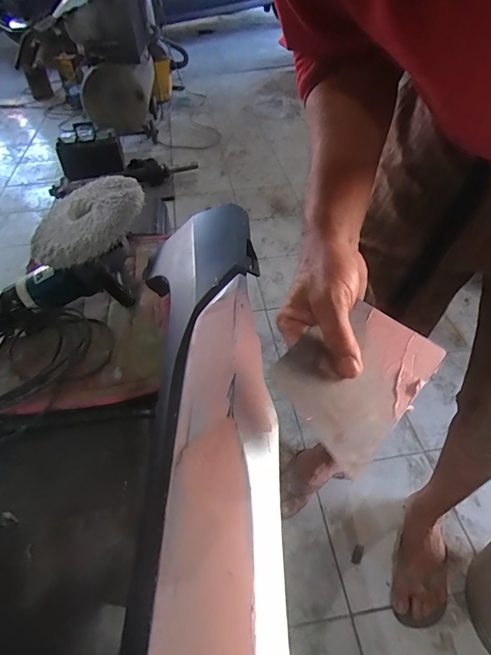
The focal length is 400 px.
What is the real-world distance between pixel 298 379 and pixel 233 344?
0.12 m

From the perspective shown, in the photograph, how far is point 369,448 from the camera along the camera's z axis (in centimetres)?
28.8

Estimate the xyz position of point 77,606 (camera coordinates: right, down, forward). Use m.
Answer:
(-0.132, 0.219, 0.314)

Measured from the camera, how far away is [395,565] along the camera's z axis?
861 mm

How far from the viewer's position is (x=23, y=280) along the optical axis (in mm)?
848

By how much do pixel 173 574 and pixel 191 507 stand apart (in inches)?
1.75

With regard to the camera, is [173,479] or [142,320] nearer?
[173,479]

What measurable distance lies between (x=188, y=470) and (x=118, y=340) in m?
0.53

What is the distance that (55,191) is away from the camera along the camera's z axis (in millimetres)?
2408

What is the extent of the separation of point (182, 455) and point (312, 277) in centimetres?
17.9

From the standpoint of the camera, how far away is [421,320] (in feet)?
2.05

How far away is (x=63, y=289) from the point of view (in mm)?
831

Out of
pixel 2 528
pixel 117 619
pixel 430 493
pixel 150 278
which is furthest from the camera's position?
pixel 430 493

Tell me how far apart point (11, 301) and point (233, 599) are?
78.8 centimetres

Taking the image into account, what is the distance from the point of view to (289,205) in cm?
205.4

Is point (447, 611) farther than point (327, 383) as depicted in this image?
Yes

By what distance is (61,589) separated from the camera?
323 millimetres

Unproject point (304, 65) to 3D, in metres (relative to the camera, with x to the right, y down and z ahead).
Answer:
(0.056, -0.247, 0.379)

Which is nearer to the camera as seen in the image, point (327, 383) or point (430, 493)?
point (327, 383)

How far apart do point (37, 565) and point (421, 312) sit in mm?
574

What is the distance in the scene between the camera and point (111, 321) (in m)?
0.85

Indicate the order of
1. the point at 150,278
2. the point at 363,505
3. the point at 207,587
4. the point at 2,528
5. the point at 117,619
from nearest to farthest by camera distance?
the point at 207,587
the point at 117,619
the point at 2,528
the point at 150,278
the point at 363,505

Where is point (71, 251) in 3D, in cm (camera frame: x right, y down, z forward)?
(-30.3, -13.3, 69.9)
